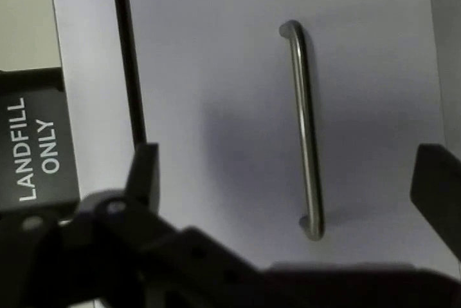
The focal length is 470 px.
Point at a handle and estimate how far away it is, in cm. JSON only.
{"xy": [305, 124], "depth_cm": 23.5}
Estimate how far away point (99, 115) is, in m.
0.29
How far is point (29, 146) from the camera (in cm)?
50.7
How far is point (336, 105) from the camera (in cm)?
24.7
